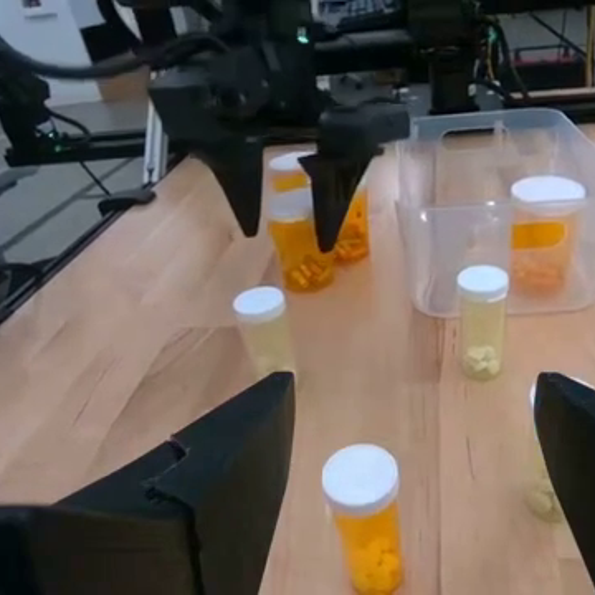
How wide is the white cap at x=362, y=480, so I know how far to open the claw?
1 inch
please estimate depth for the white cap at x=362, y=480
A: 1 inch
B: 7 inches
C: 3 inches
D: 2 inches
B
